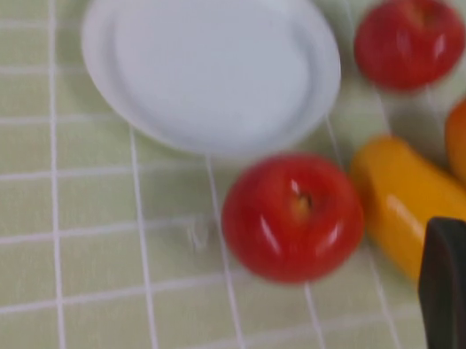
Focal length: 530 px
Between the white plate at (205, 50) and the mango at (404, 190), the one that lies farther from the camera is the white plate.
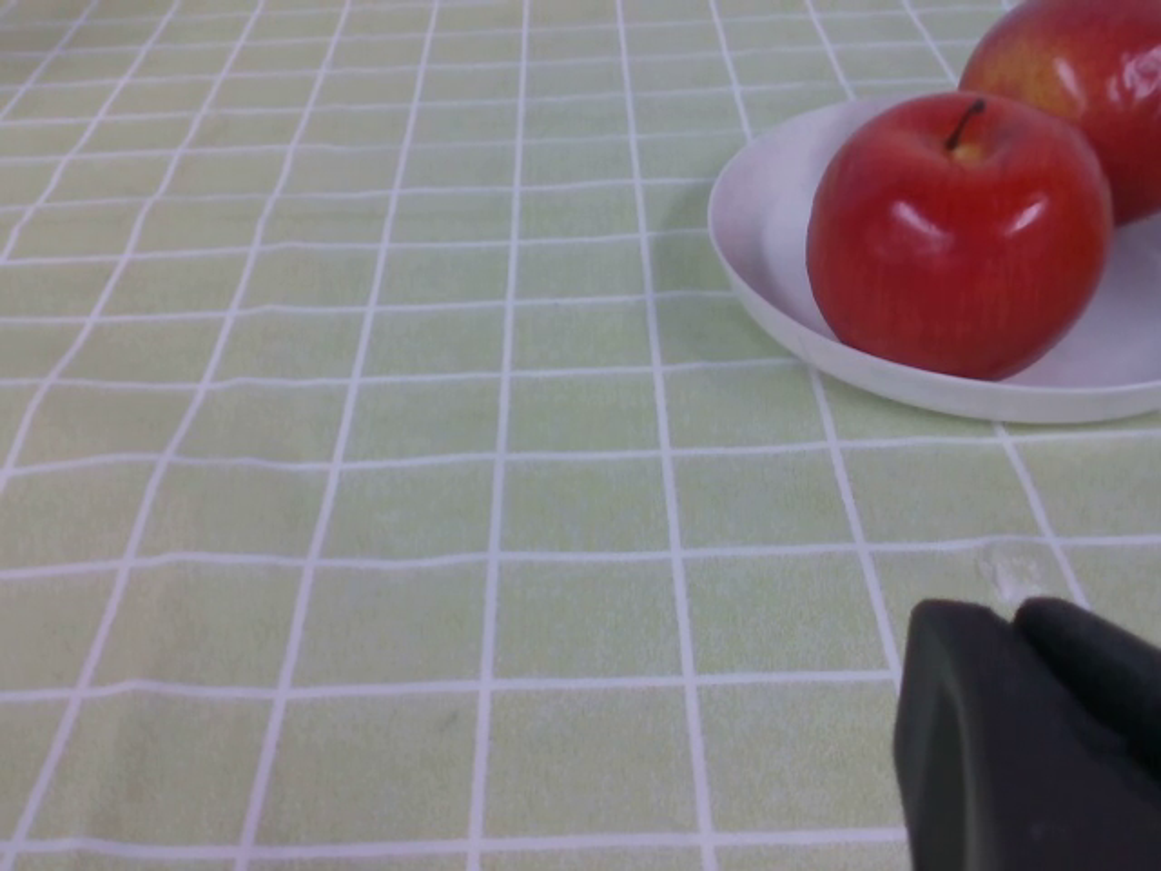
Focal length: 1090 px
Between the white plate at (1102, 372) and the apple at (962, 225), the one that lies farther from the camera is the white plate.
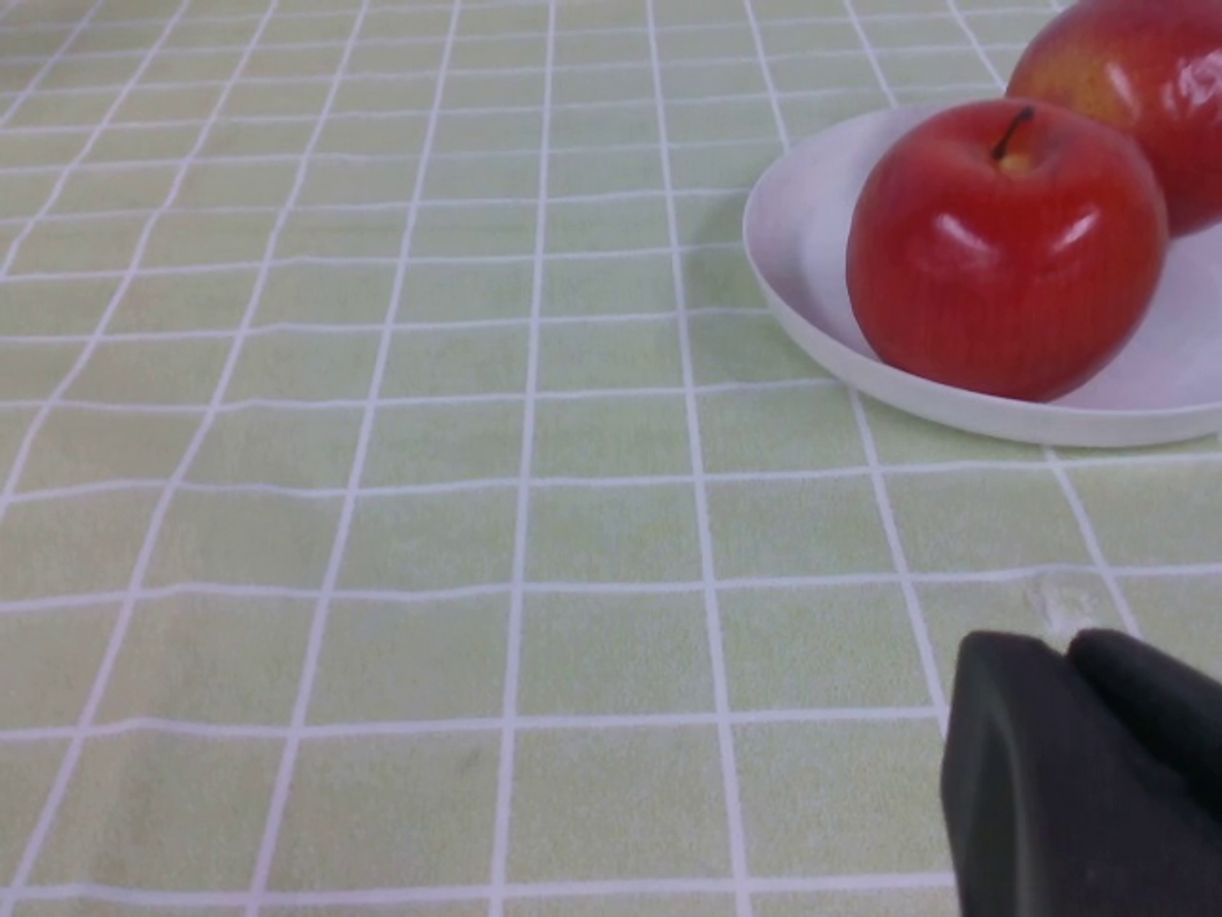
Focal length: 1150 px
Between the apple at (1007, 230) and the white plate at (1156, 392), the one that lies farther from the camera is the white plate.
